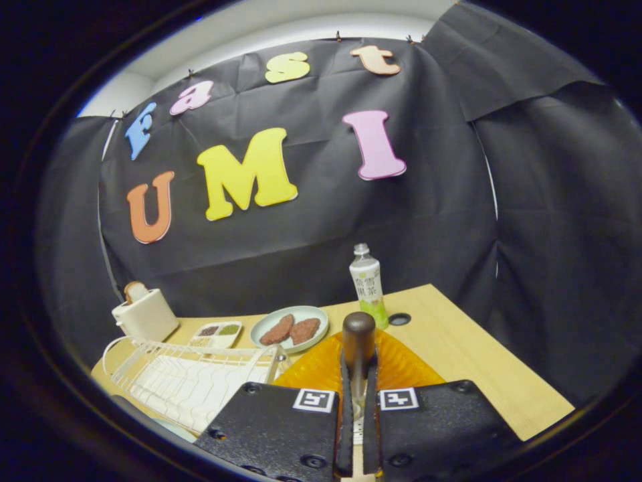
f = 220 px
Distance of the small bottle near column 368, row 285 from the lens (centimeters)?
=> 40.8cm
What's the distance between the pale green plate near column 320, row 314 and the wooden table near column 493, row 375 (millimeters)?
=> 443mm
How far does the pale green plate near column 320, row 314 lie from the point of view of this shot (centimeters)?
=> 54.0cm
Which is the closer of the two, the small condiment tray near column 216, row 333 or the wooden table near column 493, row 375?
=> The wooden table
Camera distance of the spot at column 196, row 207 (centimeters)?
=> 70.5cm
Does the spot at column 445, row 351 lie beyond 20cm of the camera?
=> Yes
